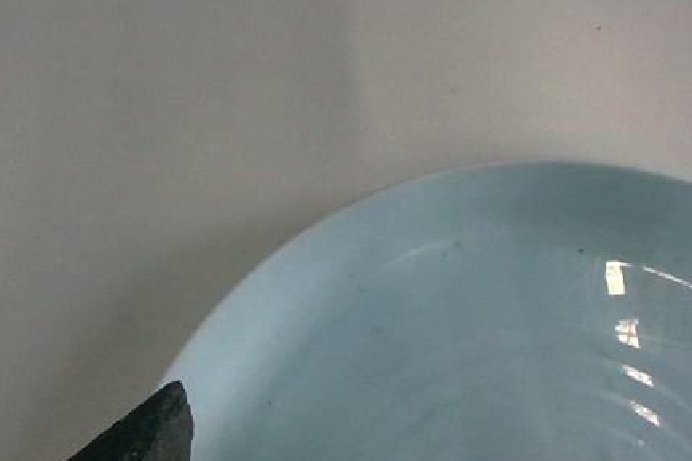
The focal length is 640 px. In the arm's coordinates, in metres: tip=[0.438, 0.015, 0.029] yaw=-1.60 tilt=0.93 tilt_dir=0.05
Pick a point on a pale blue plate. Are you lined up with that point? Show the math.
Pale blue plate: at (514, 299)
Where the gripper would land, going straight down: (463, 441)
Offset right in the image ≈ 0.013 m
Offset up in the image ≈ 0.033 m
Image right, in the arm's axes = (cos(yaw), sin(yaw)) = (cos(-1.60), sin(-1.60)) = (-0.029, -1.000)
Image up, in the arm's axes = (-sin(yaw), cos(yaw)) = (1.000, -0.029)
Move = offset right · image right + offset up · image up = 0.013 · (-0.029, -1.000) + 0.033 · (1.000, -0.029) = (0.033, -0.014) m
Target = tip + move = (0.438, 0.015) + (0.033, -0.014) = (0.471, 0.001) m
Length of the move = √(0.033² + (-0.014)²) = 0.036 m
Lined up (within 0.02 m)? 0.036 ≥ 0.02, so no
